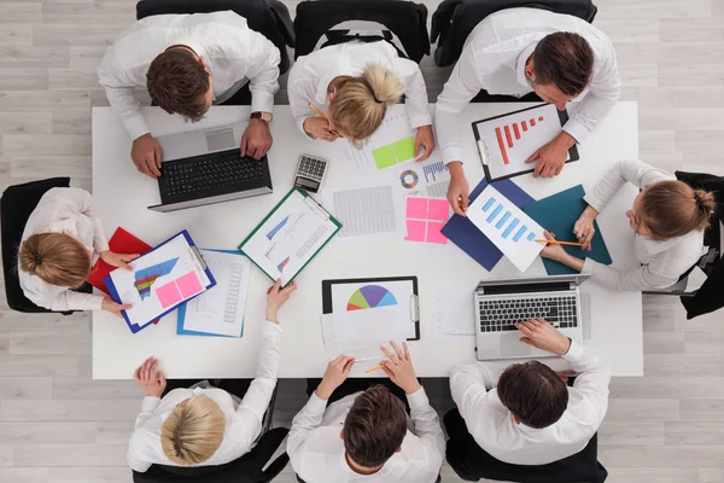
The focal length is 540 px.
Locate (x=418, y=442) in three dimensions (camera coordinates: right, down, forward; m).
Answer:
(0.19, 0.70, 1.89)

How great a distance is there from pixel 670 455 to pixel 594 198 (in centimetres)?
153

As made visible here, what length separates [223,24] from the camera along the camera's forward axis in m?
1.82

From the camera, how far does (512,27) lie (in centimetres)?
175

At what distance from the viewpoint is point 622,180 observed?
1.87 meters

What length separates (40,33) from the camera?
2691 millimetres

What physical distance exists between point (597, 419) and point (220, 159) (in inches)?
61.6

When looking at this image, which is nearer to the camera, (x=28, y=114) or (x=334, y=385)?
(x=334, y=385)

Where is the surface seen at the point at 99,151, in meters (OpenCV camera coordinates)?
(-0.94, -0.32, 1.96)

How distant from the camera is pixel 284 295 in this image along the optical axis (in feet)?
6.18

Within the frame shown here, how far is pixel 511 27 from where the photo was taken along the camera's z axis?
175cm

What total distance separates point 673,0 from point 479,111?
57.5 inches

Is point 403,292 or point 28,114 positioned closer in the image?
point 403,292

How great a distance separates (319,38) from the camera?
2.10 metres

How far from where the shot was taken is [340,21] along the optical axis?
2.04 meters

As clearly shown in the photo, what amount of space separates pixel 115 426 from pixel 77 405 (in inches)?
8.3

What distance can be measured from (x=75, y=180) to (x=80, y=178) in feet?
0.09

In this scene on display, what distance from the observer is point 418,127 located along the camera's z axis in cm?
194

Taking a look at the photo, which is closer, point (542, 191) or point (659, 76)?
point (542, 191)

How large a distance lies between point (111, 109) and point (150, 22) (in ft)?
1.14

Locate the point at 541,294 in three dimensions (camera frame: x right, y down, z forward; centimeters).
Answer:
(62, 18, 188)
